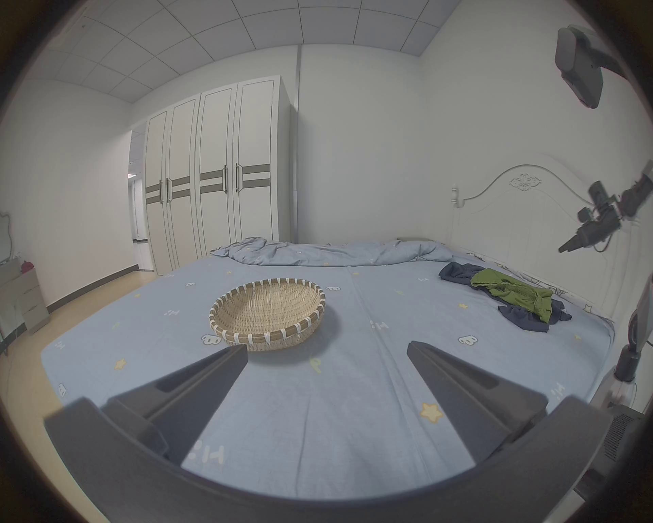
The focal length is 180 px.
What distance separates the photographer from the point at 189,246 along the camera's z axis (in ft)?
4.659

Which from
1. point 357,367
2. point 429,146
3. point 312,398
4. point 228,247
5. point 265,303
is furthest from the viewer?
point 429,146

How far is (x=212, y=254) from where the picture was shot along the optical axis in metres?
1.134

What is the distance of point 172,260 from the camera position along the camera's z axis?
145.7cm

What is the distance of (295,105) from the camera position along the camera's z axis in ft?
4.895

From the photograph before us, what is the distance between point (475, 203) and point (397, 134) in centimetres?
114.7

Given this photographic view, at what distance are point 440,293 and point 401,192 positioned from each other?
153.4 centimetres

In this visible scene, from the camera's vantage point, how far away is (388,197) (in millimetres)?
1796

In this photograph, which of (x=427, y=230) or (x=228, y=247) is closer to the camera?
(x=228, y=247)

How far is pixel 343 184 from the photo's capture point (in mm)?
1762

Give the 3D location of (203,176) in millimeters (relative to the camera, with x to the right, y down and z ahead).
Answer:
(-1077, -738, 1247)

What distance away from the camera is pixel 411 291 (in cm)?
60.7

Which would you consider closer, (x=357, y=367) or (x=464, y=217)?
(x=357, y=367)

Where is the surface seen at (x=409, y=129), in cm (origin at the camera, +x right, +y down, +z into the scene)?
(91.9, -146.1, 156.2)

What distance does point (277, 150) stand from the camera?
48.47 inches

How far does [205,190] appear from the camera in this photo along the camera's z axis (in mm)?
1281

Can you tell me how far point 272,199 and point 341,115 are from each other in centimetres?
123.0

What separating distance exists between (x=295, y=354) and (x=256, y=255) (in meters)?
0.737

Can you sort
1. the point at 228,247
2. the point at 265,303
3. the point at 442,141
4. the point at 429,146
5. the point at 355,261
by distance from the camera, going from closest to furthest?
the point at 265,303 < the point at 355,261 < the point at 228,247 < the point at 442,141 < the point at 429,146

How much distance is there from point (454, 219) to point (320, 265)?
127.4cm

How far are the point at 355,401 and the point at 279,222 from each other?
139.0 centimetres

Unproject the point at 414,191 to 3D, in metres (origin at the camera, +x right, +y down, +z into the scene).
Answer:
(0.981, -0.784, 1.772)
